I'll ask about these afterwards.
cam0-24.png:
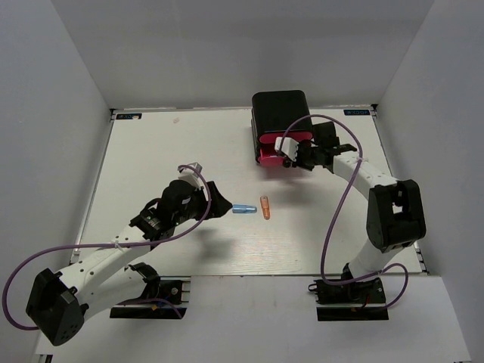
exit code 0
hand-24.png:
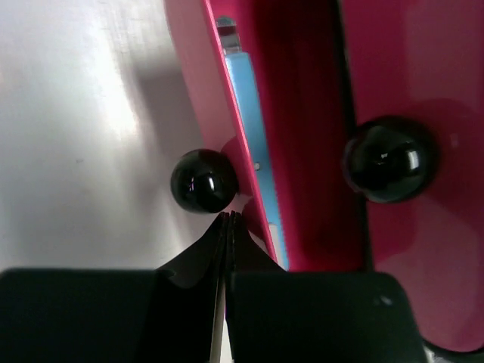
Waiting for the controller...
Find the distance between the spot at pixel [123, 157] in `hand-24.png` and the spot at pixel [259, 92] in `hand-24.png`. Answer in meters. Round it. 0.11 m
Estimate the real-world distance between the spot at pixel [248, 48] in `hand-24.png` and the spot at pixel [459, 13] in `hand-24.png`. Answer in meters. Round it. 0.10 m
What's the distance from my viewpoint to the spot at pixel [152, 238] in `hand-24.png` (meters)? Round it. 0.23 m
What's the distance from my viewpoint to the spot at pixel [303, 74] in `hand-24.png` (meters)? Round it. 0.17 m
